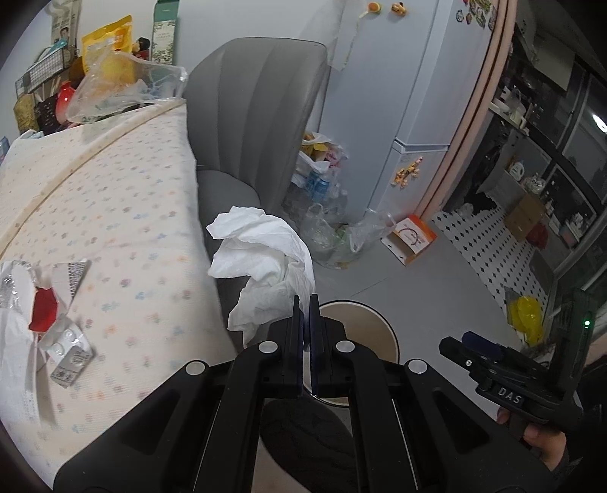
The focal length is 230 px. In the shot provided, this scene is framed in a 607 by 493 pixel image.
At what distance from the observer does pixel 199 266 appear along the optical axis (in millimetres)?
171

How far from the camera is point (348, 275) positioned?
106.7 centimetres

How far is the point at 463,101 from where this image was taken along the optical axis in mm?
728

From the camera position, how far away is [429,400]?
0.162 ft

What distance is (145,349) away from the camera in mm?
114

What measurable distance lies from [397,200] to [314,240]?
45.4 centimetres

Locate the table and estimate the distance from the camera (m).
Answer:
[114,212], 0.178 m

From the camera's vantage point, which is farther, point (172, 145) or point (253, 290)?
point (172, 145)

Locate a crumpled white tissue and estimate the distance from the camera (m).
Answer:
[261, 257], 0.139 m

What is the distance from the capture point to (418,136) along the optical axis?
0.76 m

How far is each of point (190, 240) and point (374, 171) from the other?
0.92 m

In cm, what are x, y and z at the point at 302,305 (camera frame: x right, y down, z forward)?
(0.0, 3.3, 12.1)

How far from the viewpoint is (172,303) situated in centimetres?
13.9

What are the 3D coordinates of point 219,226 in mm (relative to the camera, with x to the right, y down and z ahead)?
(-53, -10, 141)

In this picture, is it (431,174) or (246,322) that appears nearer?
(246,322)

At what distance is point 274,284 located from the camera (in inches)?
5.25

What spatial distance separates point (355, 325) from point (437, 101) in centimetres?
83.5

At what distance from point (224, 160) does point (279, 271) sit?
0.68 meters

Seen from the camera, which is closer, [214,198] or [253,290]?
[253,290]
